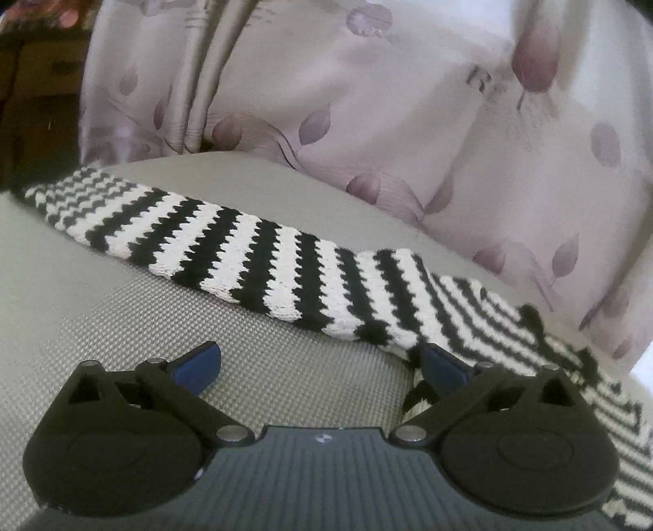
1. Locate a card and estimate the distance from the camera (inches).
I can't tell, because I don't see any card.
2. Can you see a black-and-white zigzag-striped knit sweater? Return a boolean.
true
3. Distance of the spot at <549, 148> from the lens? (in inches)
I'd say 14.7 inches.
